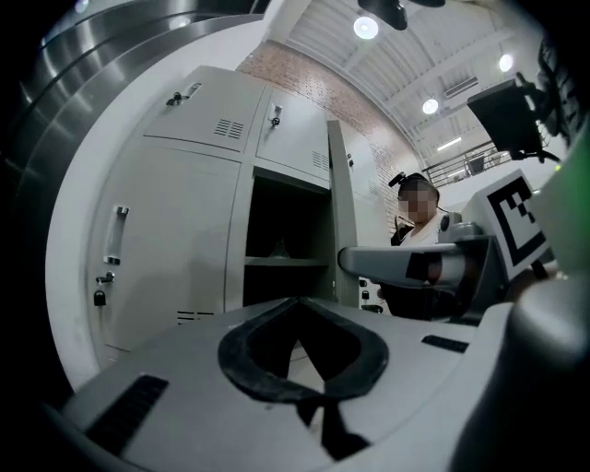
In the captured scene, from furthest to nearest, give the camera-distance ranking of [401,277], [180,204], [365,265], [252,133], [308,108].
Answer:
[308,108] → [252,133] → [180,204] → [365,265] → [401,277]

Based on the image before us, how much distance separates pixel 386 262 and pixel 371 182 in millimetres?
576

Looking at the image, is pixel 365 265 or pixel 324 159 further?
pixel 324 159

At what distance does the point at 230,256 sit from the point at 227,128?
0.317 meters

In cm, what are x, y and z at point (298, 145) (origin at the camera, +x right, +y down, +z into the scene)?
(0.6, -27.3, 38.3)

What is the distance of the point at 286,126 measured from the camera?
377 mm

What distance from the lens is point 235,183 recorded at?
27.2 centimetres

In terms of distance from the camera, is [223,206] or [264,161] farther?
[264,161]

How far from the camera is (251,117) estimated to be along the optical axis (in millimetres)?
320

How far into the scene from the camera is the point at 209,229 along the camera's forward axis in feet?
0.763

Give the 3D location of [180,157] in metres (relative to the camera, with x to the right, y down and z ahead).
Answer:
(-0.243, -0.162, 0.219)

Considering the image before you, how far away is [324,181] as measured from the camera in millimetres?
403

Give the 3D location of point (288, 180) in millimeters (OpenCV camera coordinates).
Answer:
(-22, -143, 353)

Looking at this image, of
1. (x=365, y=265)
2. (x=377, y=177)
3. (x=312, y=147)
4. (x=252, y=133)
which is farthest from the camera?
(x=377, y=177)

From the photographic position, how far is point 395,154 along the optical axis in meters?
2.289

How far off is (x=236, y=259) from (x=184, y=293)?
11.1cm

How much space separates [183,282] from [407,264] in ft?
0.987

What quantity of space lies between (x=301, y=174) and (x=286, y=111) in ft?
0.906

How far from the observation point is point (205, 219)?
23.1 centimetres

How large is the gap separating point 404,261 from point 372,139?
2552mm

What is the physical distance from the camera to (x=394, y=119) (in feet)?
10.191

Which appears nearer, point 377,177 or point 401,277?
point 401,277

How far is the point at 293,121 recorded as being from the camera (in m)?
0.399
